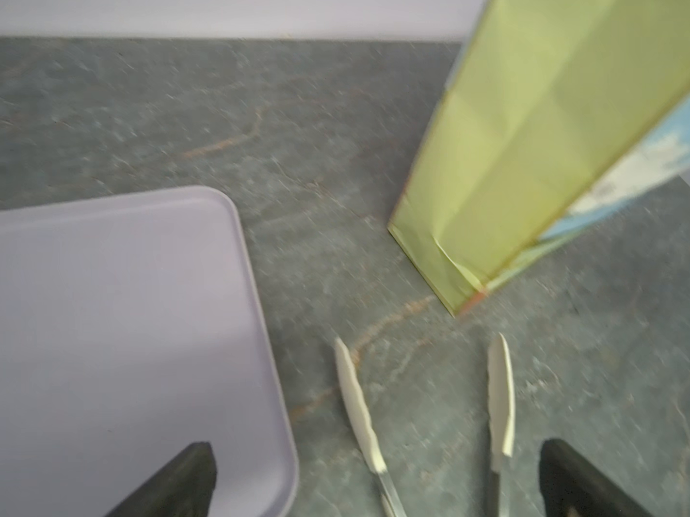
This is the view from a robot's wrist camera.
1. Tell me the along-axis distance from the gripper's tips to the lilac tray at (x=83, y=342).
5.1 inches
2. Test item: indicate whether the lilac tray at (x=83, y=342) is located left or right of the gripper.
left
